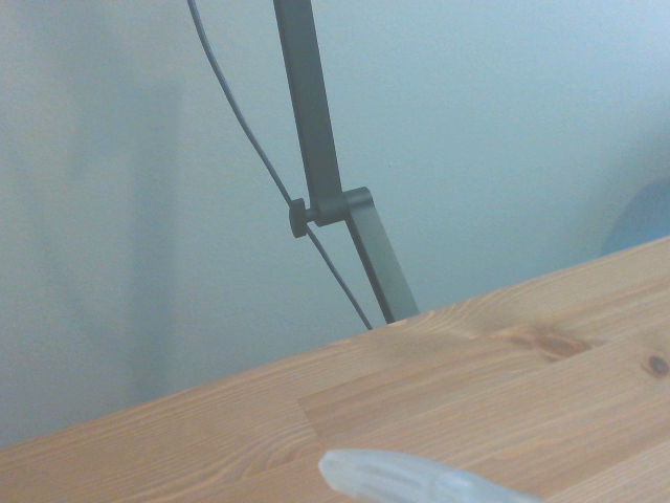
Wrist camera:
Which one is less deep in the scene, the spot at pixel (619, 30) or the spot at pixel (617, 456)? Reply in plain English. -> Between the spot at pixel (619, 30) and the spot at pixel (617, 456), the lens is nearest to the spot at pixel (617, 456).
How far is the spot at pixel (634, 144) from me, looking through this camera (mm)? Reply in plain English. -> The distance from the camera to the spot at pixel (634, 144) is 967 mm.
If you measured straight from the blurred white pump nozzle at pixel (419, 482) to the spot at pixel (634, 144) with a ruler, what would you get (mm)? Reply in plain English. -> In the real scene, the blurred white pump nozzle at pixel (419, 482) and the spot at pixel (634, 144) are separated by 800 mm, point to point.
Estimate how far from the lens the spot at pixel (423, 455) is. Answer in mm. Reply in plain English. -> The spot at pixel (423, 455) sits 365 mm from the camera.
depth from camera for the spot at pixel (149, 20)
Answer in mm. Reply in plain English. -> The spot at pixel (149, 20) sits 598 mm from the camera.
Is the distance from the camera to the blurred white pump nozzle at pixel (419, 482) smaller than the distance from the camera to the spot at pixel (226, 143)? -> Yes.
